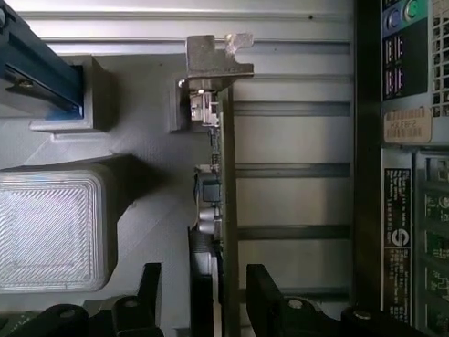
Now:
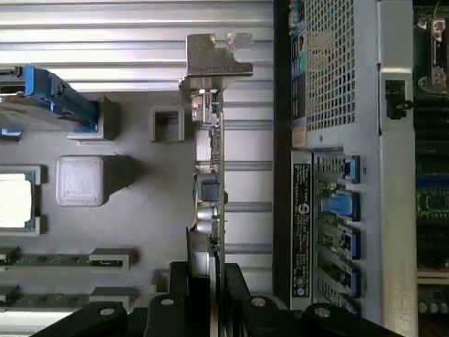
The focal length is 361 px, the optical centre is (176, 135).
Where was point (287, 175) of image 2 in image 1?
[373, 186]
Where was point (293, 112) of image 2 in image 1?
[386, 89]
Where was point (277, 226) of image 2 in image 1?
[360, 262]
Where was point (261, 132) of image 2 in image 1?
[332, 120]
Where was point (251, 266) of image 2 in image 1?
hidden
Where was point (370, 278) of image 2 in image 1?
out of view
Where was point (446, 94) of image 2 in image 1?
out of view
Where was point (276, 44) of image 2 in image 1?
out of view
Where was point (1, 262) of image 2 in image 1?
out of view
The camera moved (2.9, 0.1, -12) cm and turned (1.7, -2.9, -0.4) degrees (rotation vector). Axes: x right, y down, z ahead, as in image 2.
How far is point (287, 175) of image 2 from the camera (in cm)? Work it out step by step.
Same point in image 1: (373, 186)
Lens distortion: small
Corrected for the turn = (373, 186) rotated by (-1.7, 2.9, 0.4) degrees = (398, 200)
Shift in x = 398 - 287 = 111 px
Pixels from centre = 398 - 176 = 222 px
Depth = (focal length * move right - pixels from centre * move ahead) / shift = (361 * 2.9 - 222 * (-12)) / 111 = (1046.9 - (-2664)) / 111 = 3710.9 / 111 = 33.4 cm
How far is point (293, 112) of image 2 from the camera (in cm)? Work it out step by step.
Same point in image 1: (386, 89)
Lens distortion: small
Corrected for the turn = (386, 89) rotated by (-1.7, 2.9, 0.4) degrees = (411, 100)
Shift in x = 411 - 293 = 118 px
Pixels from centre = 411 - 176 = 235 px
Depth = (focal length * move right - pixels from centre * move ahead) / shift = (361 * 2.9 - 235 * (-12)) / 118 = (1046.9 - (-2820)) / 118 = 3866.9 / 118 = 32.8 cm
